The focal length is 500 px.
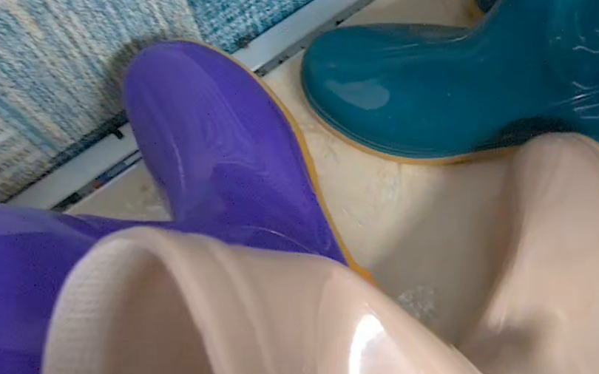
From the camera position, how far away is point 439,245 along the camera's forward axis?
0.31 metres

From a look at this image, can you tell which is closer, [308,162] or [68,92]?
[308,162]

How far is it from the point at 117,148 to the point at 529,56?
0.28m

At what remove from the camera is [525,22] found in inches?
9.57

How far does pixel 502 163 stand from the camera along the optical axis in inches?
12.81

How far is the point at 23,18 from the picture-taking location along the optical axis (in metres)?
0.29

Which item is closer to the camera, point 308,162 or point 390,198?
point 308,162

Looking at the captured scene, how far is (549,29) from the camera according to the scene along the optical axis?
23.9 centimetres

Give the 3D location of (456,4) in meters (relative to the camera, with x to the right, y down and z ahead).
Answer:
(0.124, -0.133, 0.380)

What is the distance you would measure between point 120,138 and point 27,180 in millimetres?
66

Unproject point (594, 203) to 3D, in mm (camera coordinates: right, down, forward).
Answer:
(148, 8, 232)

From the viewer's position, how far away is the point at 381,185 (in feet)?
1.08

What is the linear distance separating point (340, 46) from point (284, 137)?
79mm

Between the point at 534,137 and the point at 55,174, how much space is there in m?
0.32

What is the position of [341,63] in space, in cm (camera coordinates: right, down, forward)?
(2.8, -7.3, 31.7)

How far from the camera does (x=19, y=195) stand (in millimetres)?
369

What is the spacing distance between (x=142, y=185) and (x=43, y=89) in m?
0.08

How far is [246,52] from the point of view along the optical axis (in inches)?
15.31

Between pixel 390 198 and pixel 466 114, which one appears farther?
pixel 390 198

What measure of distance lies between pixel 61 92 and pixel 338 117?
173 mm

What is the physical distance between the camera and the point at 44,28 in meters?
0.30
